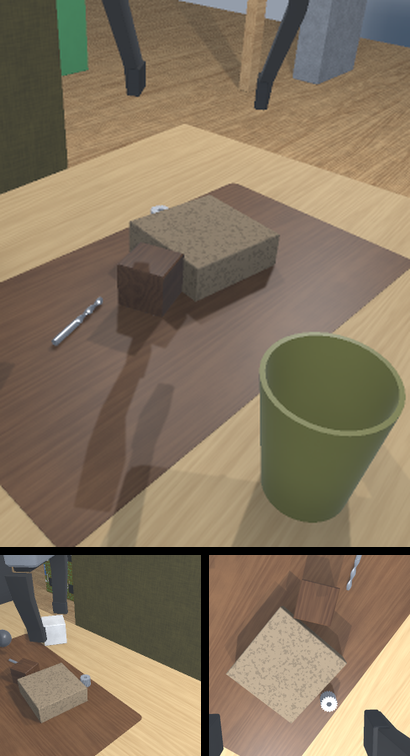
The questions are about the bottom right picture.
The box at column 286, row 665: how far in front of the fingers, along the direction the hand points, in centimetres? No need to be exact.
approximately 11 cm
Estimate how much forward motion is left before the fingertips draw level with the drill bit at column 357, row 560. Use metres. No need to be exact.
approximately 0.14 m
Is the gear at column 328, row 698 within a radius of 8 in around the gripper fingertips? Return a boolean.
true
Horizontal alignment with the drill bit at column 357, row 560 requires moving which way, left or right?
right
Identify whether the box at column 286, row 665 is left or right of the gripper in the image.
left
